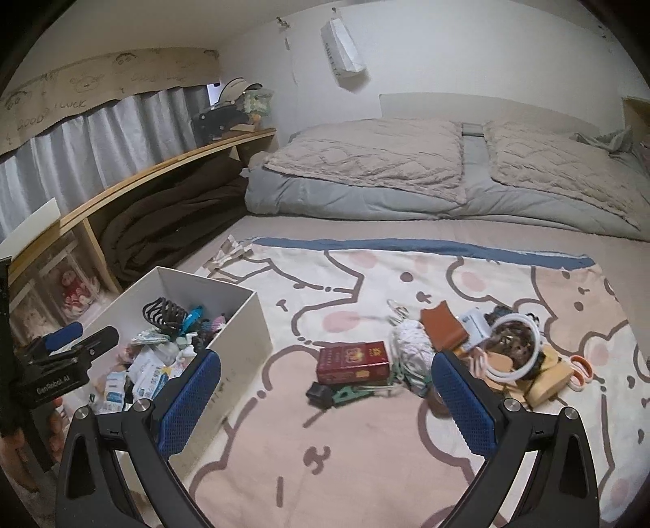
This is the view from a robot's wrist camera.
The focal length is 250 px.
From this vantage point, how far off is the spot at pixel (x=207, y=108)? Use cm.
The distance between the lens and the spot at pixel (x=207, y=108) is 97.7 centimetres.
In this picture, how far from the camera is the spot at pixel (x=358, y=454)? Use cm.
The spot at pixel (x=358, y=454) lies at roughly 21.8 centimetres from the camera.
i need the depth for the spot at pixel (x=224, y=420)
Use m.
The estimated depth of the spot at pixel (x=224, y=420) from the camera is 0.274 metres.
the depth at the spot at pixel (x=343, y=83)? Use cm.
The range from the camera to the spot at pixel (x=343, y=83) is 89.1 centimetres.
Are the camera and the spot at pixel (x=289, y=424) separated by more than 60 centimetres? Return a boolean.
False
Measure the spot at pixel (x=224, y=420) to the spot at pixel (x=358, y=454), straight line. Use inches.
Measured point to point, the spot at pixel (x=224, y=420) and the spot at pixel (x=358, y=454) are 7.0 inches apart.
